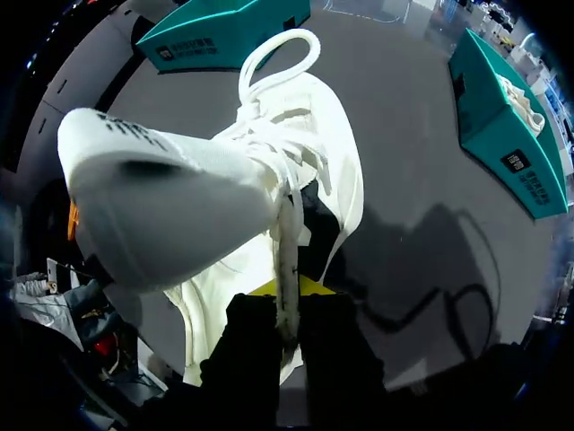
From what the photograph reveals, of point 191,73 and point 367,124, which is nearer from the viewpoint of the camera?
point 367,124

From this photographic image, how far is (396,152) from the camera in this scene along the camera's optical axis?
0.769ft

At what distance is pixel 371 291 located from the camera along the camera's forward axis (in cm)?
21.1

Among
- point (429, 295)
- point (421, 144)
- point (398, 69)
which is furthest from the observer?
point (398, 69)

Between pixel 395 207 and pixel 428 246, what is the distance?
3.01 inches

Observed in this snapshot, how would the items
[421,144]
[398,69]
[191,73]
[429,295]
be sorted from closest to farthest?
1. [429,295]
2. [421,144]
3. [398,69]
4. [191,73]

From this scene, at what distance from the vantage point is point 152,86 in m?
0.353

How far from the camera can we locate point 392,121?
24.2 cm

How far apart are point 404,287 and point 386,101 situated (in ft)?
0.935

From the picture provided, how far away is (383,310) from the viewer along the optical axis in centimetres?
20.4

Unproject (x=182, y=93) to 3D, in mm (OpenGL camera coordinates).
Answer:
(-235, 251, -316)

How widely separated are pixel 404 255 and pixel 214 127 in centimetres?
34.6

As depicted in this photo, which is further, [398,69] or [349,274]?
[398,69]

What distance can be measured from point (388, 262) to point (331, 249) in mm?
80

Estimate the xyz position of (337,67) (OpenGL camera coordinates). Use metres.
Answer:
(0.089, 0.256, -0.272)

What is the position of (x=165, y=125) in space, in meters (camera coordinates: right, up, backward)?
(-0.255, 0.170, -0.307)

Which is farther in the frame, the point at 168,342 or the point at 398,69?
the point at 398,69

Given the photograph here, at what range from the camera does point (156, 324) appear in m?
0.243

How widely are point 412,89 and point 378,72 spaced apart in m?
0.070

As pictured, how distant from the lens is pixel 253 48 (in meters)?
0.243

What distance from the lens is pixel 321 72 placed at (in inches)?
10.77

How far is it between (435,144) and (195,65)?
0.517 meters

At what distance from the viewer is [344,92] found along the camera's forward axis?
0.855 ft
